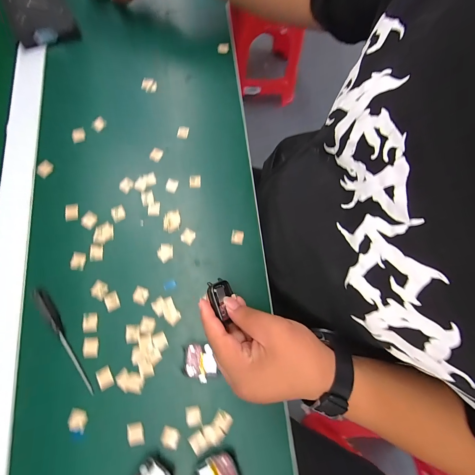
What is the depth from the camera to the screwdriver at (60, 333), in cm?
30.7
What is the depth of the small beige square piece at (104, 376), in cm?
30.3
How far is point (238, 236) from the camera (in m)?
0.362
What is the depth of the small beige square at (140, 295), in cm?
33.0
